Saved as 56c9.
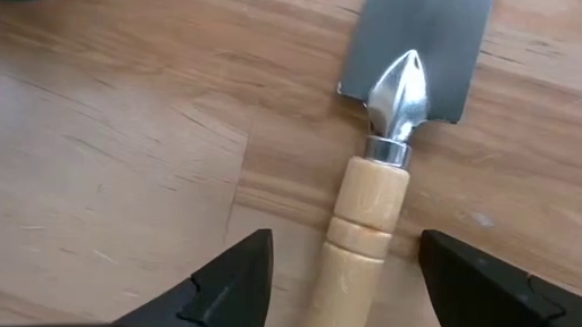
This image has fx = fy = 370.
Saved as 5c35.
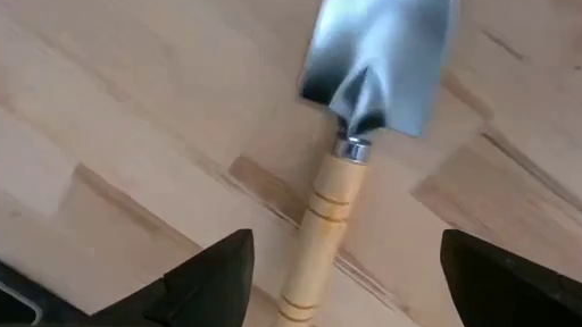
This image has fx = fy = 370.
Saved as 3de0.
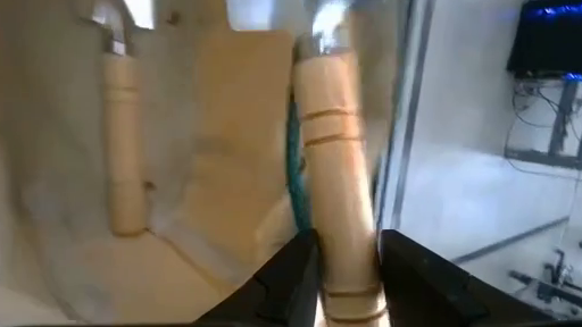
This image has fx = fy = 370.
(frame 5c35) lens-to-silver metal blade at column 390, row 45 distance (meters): 0.121
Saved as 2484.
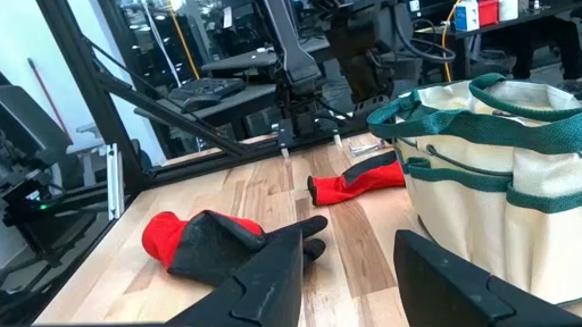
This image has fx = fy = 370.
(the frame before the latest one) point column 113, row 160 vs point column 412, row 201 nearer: point column 113, row 160
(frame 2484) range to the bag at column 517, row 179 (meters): 0.214
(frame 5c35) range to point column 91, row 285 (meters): 0.204
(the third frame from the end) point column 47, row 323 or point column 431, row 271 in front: point column 431, row 271
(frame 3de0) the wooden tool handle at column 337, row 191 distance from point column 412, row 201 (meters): 2.177
